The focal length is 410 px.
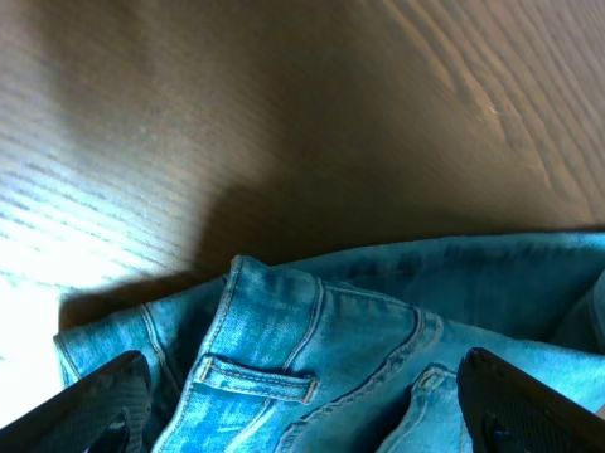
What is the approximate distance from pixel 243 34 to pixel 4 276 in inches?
5.94

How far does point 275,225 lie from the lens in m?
0.225

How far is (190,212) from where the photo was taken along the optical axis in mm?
203

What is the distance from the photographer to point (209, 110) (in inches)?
7.58

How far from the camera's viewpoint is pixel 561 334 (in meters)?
0.371

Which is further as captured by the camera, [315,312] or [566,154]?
[566,154]

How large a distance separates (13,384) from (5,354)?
17 millimetres

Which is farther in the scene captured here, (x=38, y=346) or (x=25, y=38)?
(x=38, y=346)

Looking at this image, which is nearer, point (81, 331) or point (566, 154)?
point (81, 331)

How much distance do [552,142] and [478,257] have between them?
103 millimetres

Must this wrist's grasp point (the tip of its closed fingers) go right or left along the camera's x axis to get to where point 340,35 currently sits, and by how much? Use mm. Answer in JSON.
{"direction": "right", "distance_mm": 20}

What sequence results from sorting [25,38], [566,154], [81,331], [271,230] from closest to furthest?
[25,38] < [81,331] < [271,230] < [566,154]

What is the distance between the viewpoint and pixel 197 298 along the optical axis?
0.648 ft

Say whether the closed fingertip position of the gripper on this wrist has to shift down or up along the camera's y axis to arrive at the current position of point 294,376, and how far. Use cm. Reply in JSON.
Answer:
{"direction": "down", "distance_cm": 3.2}

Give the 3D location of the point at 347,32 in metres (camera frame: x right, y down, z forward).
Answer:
(0.023, -0.101, 0.210)

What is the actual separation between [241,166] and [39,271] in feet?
0.338

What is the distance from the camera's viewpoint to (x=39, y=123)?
16.5cm

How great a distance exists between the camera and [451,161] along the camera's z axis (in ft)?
0.875

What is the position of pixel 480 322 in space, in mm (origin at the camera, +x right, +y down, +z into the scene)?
(143, 77, 325)

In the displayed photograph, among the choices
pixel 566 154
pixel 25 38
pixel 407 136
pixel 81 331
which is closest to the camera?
pixel 25 38

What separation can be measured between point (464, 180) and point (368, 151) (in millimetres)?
83

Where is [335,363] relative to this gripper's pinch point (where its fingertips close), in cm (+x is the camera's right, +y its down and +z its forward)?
(1.5, 2.8, 8.9)

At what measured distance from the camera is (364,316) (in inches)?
7.21

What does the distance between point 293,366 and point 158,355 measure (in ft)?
0.208

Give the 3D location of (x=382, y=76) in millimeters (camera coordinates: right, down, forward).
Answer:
(44, -84, 226)

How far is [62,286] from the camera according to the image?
0.187 meters

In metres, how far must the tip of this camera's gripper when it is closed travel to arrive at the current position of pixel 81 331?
0.128
